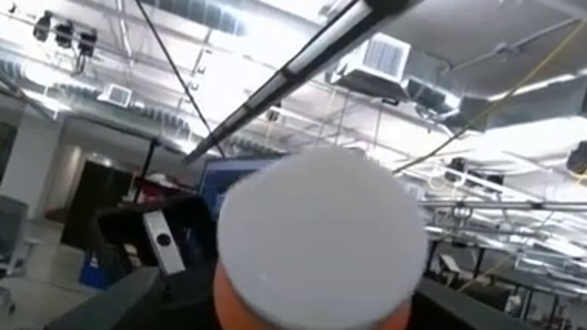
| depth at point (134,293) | 0.09 m |
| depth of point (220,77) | 4.82 m |
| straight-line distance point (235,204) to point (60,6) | 5.11 m |
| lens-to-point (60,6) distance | 4.48 m |
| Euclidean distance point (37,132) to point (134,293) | 5.35 m |
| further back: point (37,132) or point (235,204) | point (37,132) |
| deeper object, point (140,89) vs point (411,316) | point (140,89) |
